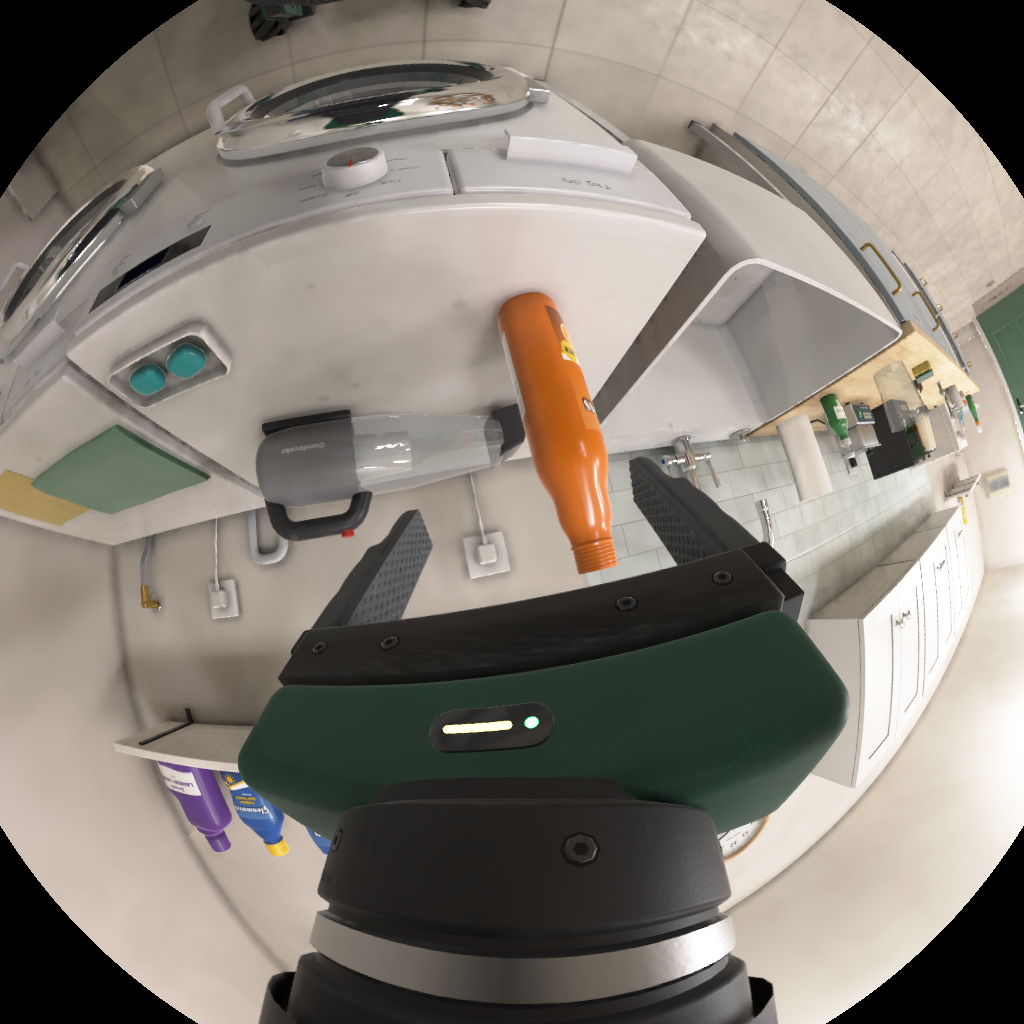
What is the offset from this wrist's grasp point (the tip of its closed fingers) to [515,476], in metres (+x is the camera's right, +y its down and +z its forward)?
(0.000, -0.073, 0.596)

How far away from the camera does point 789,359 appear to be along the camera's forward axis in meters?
0.648

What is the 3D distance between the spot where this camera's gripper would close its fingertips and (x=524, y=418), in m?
0.119

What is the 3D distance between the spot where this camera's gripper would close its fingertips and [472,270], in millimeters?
206

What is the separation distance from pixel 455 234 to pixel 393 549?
22.5 cm

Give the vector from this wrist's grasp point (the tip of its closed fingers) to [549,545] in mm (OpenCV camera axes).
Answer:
(72, 74, 574)

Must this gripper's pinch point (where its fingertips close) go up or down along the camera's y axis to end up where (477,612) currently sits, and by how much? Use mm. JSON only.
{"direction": "down", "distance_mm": 25}

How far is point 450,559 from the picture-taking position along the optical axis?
0.724m

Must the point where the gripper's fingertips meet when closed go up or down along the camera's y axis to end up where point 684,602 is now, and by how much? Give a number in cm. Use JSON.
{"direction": "down", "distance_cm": 2.0}

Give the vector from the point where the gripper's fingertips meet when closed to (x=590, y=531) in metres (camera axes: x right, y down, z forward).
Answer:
(0.053, 0.018, 0.088)

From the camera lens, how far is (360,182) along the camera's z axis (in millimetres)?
171

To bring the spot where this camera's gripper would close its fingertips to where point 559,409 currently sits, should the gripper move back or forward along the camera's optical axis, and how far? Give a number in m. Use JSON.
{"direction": "forward", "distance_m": 0.073}

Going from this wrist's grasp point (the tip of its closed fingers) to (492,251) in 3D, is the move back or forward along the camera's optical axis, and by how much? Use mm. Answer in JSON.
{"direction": "forward", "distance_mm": 45}

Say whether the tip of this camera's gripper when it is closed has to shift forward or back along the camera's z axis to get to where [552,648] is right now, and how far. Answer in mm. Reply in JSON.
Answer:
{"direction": "back", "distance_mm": 125}

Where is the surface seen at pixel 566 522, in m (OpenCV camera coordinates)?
(0.042, 0.008, 0.279)

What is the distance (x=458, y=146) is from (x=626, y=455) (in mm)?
729

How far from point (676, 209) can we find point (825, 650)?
116.6cm

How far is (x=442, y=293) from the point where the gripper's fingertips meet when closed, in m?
0.211

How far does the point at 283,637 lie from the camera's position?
0.634 meters

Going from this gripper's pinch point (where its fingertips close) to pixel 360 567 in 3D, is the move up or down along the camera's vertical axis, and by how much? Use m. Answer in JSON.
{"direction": "down", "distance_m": 0.026}
